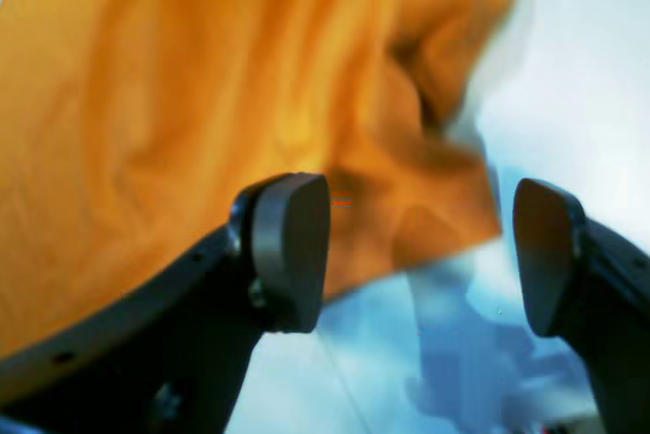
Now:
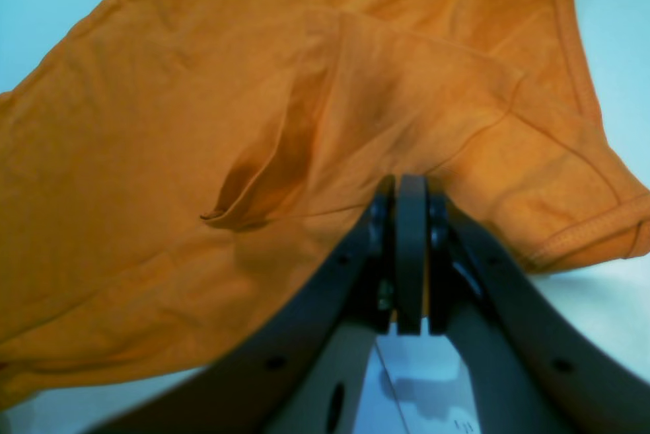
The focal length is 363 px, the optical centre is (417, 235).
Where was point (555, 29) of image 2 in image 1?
out of view
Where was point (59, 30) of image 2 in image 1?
out of view
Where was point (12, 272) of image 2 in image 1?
out of view
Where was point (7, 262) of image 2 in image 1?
out of view
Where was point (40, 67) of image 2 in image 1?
out of view
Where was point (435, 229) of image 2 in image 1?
on the gripper
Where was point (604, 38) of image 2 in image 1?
out of view
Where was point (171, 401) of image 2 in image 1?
on the gripper
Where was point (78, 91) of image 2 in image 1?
out of view
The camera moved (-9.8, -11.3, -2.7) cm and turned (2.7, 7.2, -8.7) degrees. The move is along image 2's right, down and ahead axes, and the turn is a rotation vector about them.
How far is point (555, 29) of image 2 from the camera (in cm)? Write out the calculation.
Match in image 1: out of view, so can't triangulate
Depth ≈ 17.3 cm
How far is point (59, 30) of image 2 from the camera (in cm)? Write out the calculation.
Match in image 1: out of view, so can't triangulate
Depth ≈ 26.9 cm
